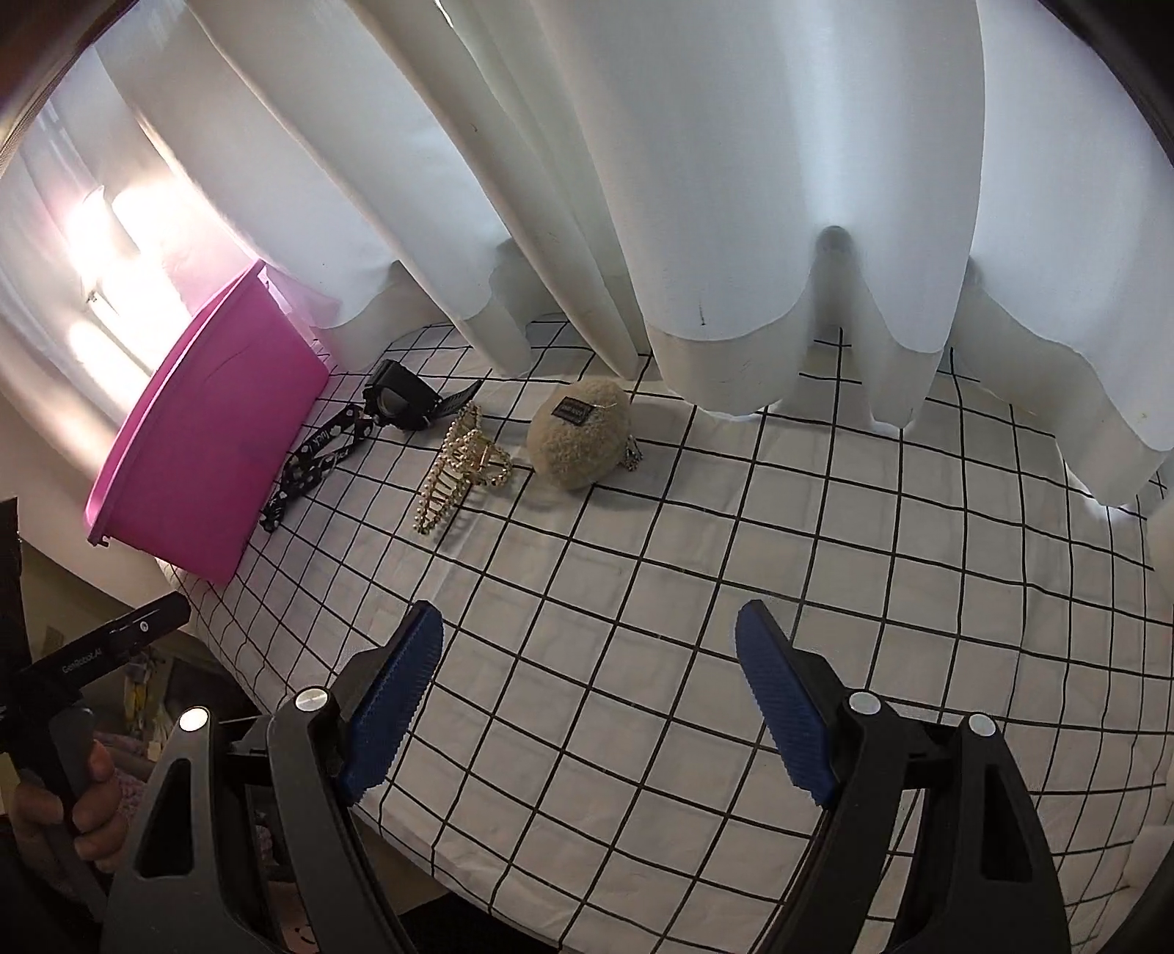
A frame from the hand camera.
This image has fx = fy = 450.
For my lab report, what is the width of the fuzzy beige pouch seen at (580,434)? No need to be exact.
approx. 7 cm
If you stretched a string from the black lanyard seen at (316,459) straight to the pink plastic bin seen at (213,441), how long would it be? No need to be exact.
approx. 12 cm
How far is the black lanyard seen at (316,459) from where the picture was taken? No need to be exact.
approx. 41 cm
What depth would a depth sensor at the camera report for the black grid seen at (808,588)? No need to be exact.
approx. 22 cm
